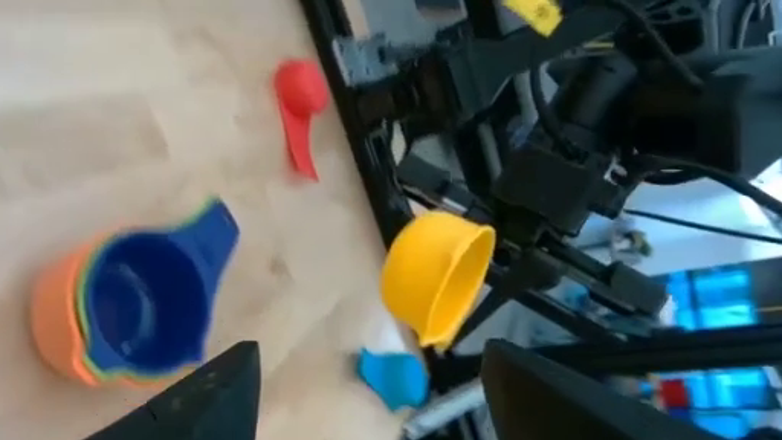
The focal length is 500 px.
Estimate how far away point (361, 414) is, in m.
0.516
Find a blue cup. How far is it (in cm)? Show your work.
Pixel: (153, 274)
Opposite edges: (160, 231), (160, 375)
Size in the image = 375 - 231 = 144 px
Real size ≈ 7.6 cm
Distance from the camera = focal length · real size / size in the image = 500 · 7.6 / 144 = 26.4 cm
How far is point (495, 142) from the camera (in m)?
0.924
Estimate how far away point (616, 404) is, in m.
0.073
